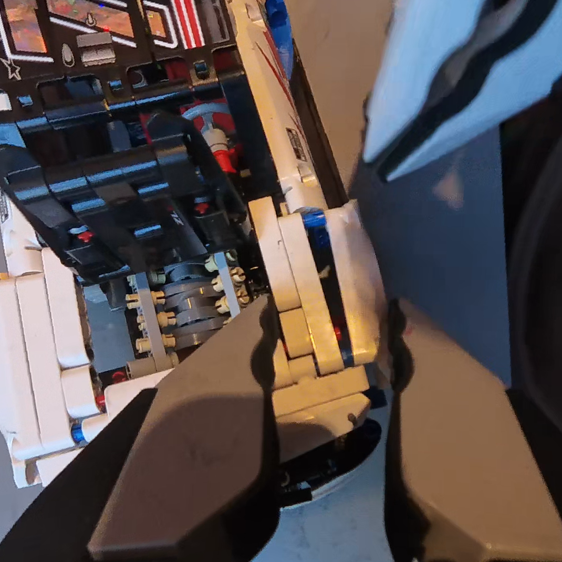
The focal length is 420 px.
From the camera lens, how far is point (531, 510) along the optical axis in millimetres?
58

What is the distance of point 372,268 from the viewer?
14.3cm

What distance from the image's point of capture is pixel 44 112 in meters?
0.135

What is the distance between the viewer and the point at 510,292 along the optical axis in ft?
0.713

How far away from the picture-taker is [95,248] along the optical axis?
12.9 cm

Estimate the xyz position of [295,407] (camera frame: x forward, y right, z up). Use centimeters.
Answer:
(13.0, 0.6, -4.1)

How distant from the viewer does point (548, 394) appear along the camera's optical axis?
20.7 cm

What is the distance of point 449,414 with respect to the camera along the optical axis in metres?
0.079

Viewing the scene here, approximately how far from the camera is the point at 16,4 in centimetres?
14.2

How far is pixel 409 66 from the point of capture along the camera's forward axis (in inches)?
5.63
